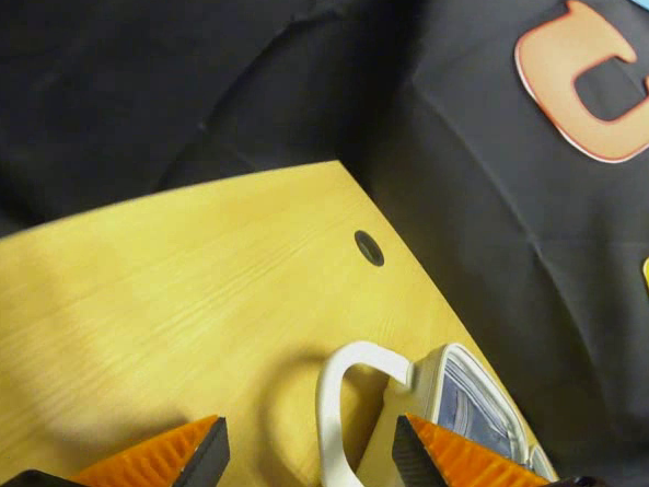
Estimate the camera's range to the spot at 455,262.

Around 54.4 centimetres.

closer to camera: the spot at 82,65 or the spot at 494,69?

The spot at 82,65.

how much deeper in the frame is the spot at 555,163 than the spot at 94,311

Around 28.9 centimetres.

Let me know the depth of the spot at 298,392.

Around 20.5 centimetres.

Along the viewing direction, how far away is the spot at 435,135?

Around 48.9 centimetres.

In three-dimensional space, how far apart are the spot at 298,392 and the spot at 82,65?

Around 54.1 centimetres.

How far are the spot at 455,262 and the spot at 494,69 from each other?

Around 35.8 centimetres.

